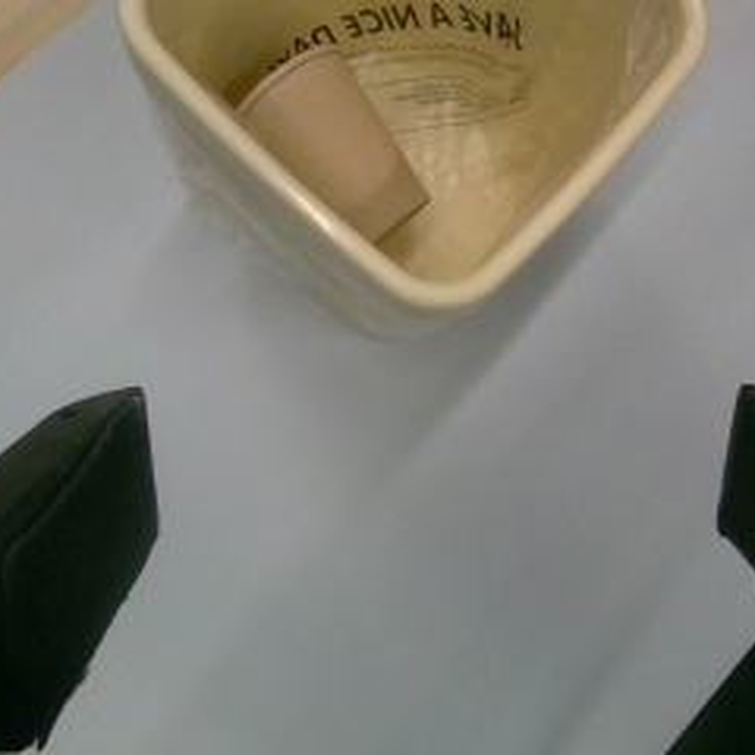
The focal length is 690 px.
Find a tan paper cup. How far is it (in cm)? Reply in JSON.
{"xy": [335, 139], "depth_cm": 29.2}
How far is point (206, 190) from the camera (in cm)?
27.7
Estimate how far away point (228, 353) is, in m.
0.350
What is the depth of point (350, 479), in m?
0.352
